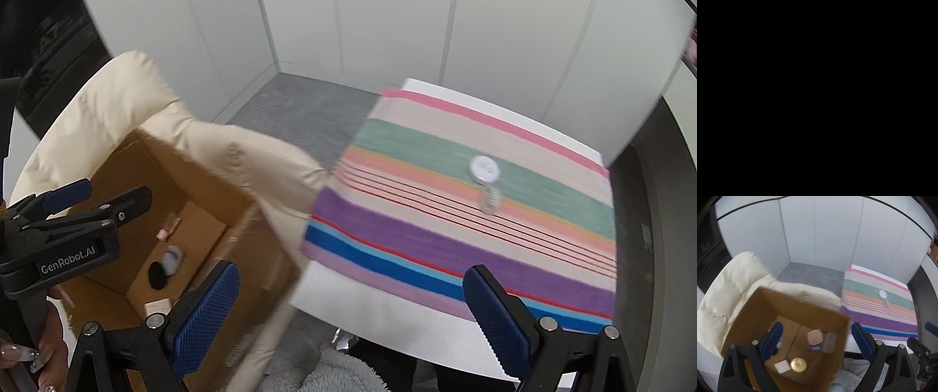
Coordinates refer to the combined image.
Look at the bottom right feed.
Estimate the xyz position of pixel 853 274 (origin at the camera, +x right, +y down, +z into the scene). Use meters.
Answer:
(0.222, -0.135, 0.509)

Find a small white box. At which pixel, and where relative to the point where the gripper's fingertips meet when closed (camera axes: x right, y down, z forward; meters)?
[782, 368], offset (-0.132, 0.240, 0.135)

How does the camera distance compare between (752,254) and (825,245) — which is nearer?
(752,254)

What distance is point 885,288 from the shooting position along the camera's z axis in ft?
1.532

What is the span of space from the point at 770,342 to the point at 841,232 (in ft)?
3.515

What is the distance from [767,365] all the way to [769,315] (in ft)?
0.725

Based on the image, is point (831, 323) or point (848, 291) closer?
point (831, 323)

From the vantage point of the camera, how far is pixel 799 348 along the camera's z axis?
35.4cm

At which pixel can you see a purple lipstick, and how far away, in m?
[813, 348], 0.339 m

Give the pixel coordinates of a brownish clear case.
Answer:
(829, 342)

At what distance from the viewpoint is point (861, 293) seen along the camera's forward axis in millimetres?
439

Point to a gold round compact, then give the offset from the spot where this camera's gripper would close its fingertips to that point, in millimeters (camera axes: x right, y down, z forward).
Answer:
(798, 364), offset (-63, 209, 138)

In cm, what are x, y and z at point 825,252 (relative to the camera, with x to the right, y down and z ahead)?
(11.8, -55.7, 106.2)

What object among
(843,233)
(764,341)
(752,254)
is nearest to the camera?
(764,341)

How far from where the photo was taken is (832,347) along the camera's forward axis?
0.301 meters

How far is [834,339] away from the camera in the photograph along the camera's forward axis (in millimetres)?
316

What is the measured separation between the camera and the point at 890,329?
336 mm

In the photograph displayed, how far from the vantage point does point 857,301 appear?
415 millimetres

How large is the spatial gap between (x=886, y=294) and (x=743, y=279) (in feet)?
2.541

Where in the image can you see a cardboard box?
(802,313)

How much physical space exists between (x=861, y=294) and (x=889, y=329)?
24.0cm

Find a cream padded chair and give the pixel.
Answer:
[727, 295]

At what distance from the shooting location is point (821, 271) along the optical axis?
1242mm
